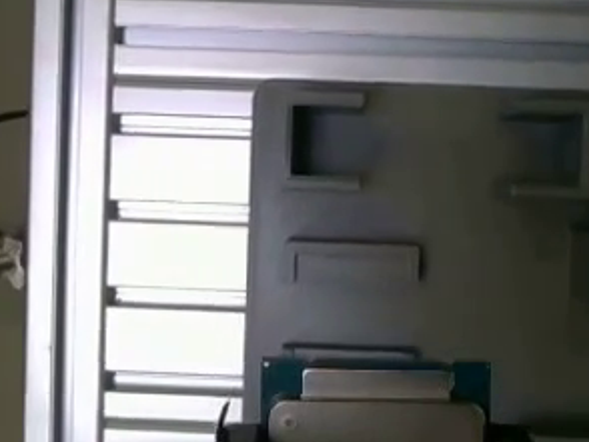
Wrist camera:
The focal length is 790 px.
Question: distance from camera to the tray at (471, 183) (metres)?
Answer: Somewhere near 0.349 metres.

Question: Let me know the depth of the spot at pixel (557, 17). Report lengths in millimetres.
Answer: Depth: 349 millimetres.

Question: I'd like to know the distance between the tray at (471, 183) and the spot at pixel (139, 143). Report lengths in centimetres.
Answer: About 15.0 centimetres, straight-line.

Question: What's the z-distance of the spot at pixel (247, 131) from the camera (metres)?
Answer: About 0.359 metres from the camera.

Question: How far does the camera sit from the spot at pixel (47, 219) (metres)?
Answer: The depth is 0.362 metres.

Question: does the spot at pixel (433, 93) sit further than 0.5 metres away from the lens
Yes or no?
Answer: No.

